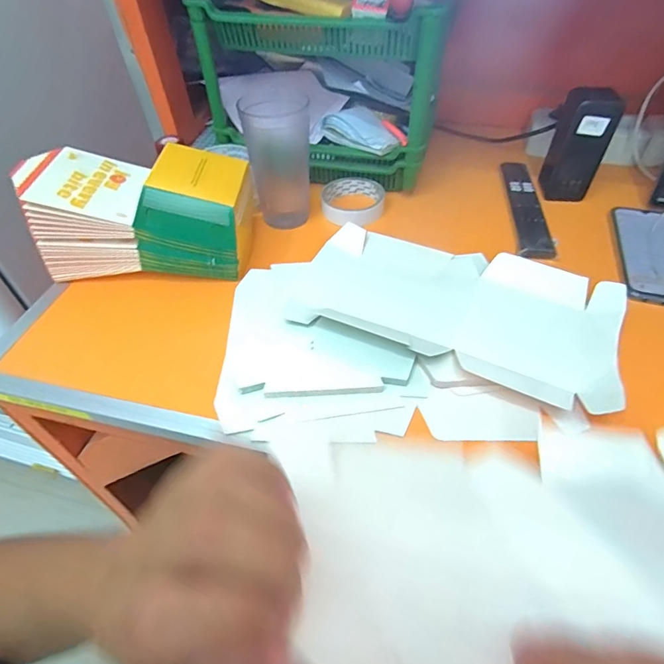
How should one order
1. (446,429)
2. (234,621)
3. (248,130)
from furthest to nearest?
(248,130) → (446,429) → (234,621)

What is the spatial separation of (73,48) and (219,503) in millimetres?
1372

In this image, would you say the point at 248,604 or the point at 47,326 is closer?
the point at 248,604

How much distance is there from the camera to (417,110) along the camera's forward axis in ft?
1.765

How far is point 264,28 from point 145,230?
27.9 cm

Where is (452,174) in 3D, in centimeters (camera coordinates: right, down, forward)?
(17.5, -22.9, 64.0)

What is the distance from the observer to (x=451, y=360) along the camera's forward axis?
0.408 metres

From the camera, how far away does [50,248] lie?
1.578 feet

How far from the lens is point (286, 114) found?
1.659 ft

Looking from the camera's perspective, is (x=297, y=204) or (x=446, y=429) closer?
(x=446, y=429)

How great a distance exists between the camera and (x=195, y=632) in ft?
0.403

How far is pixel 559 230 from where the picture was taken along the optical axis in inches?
22.37

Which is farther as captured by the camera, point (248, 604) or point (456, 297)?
point (456, 297)

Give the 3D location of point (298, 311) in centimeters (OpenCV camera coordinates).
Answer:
(-3.4, -2.2, 45.3)

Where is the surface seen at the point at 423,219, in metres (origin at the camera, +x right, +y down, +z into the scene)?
(0.124, -0.153, 0.594)

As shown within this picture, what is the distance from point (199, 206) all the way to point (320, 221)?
0.195m

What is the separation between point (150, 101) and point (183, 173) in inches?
7.98

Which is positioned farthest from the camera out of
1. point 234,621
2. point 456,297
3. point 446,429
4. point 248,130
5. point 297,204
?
point 297,204

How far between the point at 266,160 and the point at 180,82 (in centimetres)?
21.4

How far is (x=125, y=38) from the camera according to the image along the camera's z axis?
1.775ft

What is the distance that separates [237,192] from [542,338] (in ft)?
1.125

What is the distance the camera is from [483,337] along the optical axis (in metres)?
0.432

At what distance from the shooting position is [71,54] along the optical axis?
111.8 centimetres
